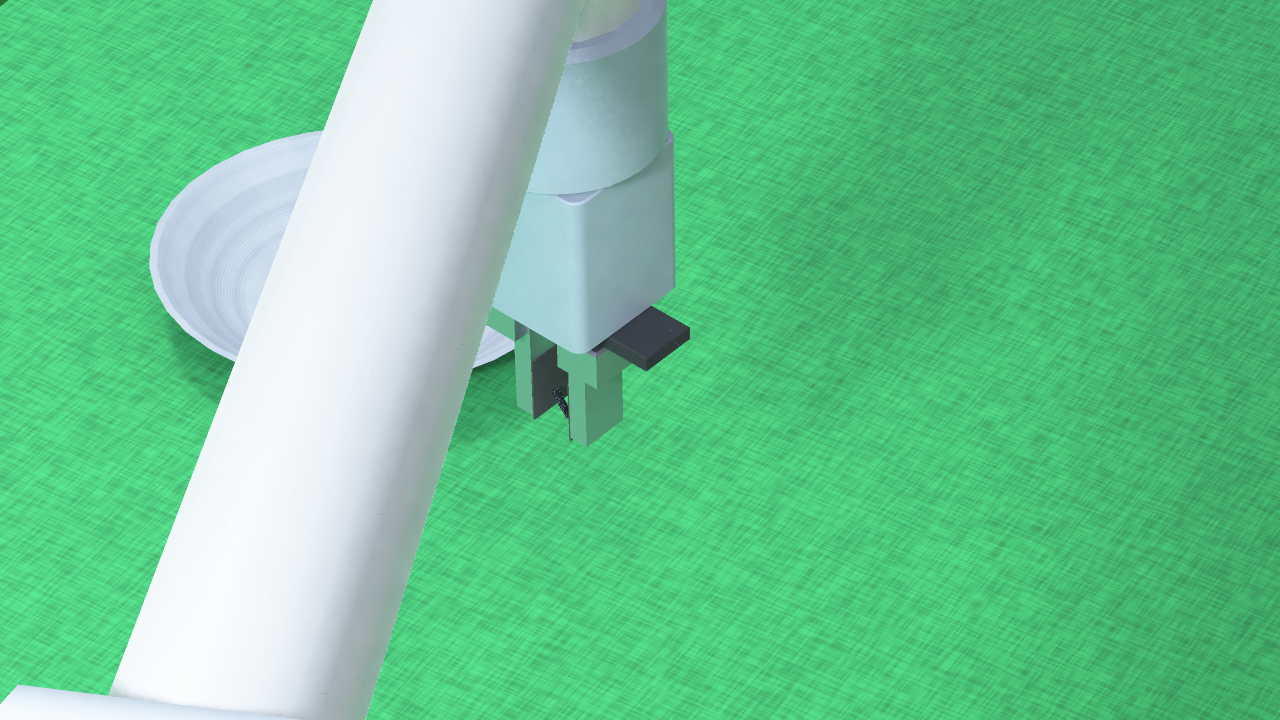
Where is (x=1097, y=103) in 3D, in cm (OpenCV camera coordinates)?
(19.2, -10.8, 198.6)

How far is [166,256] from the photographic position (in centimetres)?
185.1

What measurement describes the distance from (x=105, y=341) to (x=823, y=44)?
35.7 centimetres

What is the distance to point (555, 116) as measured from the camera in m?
1.451

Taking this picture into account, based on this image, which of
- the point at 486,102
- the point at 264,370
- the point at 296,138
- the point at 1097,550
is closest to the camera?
the point at 264,370

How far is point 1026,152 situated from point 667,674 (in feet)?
1.173

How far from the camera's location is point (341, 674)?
1.035 m

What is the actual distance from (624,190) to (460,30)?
0.816 ft

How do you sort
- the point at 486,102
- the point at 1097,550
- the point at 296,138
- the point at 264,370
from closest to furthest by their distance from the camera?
the point at 264,370 < the point at 486,102 < the point at 1097,550 < the point at 296,138

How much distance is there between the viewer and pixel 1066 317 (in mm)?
1870

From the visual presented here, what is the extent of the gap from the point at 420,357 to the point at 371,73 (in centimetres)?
12.8

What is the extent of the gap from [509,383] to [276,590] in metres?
0.793

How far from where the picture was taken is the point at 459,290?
116.3 cm

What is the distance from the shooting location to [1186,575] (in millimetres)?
1750

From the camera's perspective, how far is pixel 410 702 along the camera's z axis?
5.532ft

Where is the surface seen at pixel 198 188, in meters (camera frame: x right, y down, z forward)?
(-0.176, -0.068, 1.884)

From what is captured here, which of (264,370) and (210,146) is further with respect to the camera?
(210,146)

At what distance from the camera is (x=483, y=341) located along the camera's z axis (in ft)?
6.019

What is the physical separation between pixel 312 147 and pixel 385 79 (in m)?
0.688

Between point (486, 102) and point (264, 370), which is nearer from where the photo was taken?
point (264, 370)

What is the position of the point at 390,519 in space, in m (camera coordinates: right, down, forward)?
(-0.057, 0.036, 1.083)

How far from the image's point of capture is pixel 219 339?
1816 millimetres
